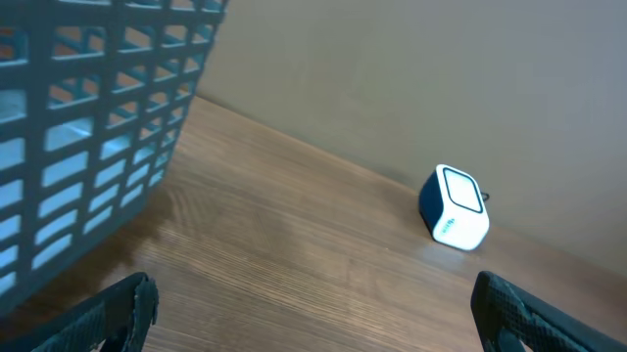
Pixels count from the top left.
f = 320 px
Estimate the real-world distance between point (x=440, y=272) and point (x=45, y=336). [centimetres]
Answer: About 46.4 centimeters.
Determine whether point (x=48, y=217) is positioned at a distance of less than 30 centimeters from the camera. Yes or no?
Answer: yes
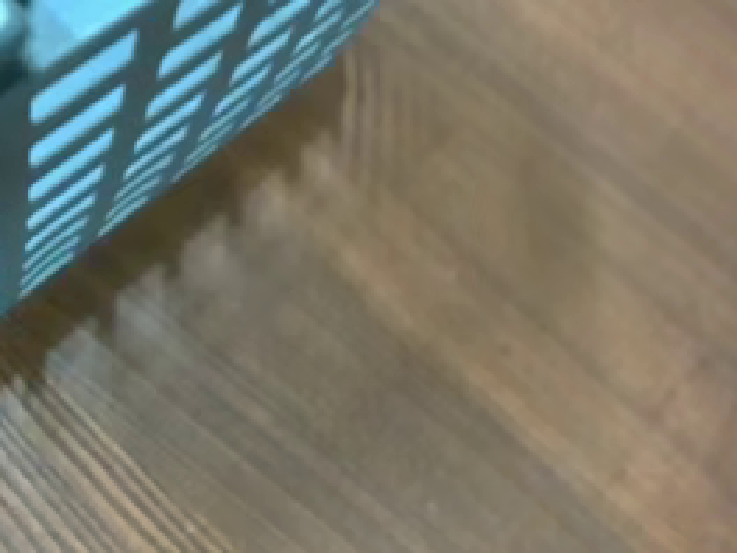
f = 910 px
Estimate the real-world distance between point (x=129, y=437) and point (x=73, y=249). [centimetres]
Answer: About 8.4 centimeters.
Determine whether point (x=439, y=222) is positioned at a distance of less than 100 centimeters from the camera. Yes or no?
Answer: yes
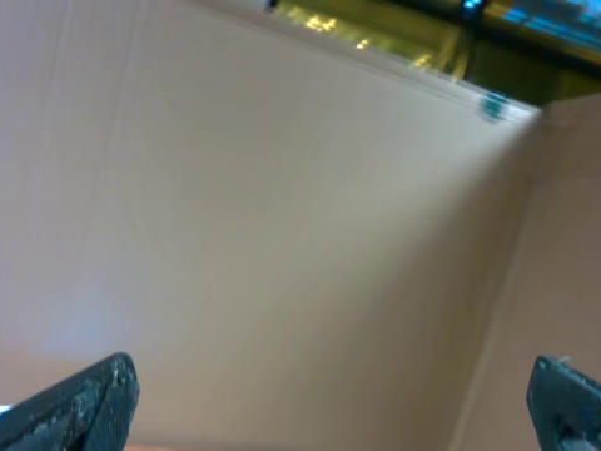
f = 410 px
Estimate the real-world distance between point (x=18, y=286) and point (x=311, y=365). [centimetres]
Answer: About 50.2 centimeters.
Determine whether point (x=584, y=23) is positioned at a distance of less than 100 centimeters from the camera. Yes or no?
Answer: no
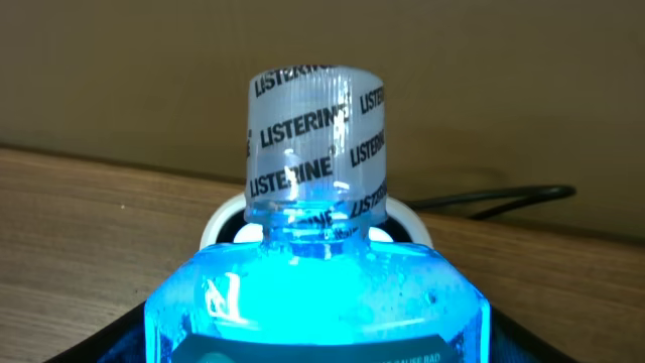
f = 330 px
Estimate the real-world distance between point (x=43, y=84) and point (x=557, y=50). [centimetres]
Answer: About 30.5 centimeters.
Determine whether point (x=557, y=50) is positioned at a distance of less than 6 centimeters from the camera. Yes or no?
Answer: no
